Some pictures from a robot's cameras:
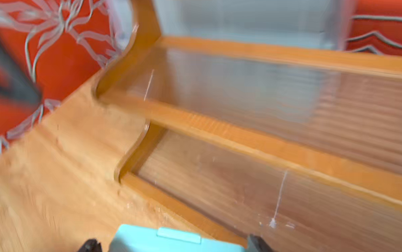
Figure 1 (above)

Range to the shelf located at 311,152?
roughly 18.1 cm
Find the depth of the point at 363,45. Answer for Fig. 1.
roughly 49.0 cm
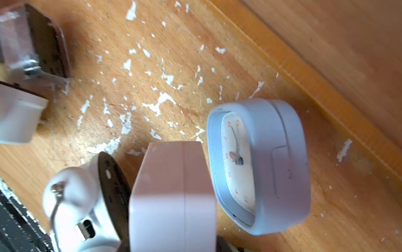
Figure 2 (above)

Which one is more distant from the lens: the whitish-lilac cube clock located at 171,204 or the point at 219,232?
the point at 219,232
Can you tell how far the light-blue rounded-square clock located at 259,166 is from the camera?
roughly 15.0 cm
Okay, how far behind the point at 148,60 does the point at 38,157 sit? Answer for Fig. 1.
roughly 12.9 cm
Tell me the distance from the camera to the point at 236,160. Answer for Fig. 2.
roughly 19.4 cm
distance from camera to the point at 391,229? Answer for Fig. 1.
roughly 28.9 cm
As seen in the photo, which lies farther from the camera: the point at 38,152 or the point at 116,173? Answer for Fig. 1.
the point at 38,152
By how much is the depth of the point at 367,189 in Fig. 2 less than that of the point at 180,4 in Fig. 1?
11.1 cm
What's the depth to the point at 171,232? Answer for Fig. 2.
roughly 7.3 cm
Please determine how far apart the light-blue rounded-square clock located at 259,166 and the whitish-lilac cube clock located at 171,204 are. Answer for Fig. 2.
roughly 8.9 cm
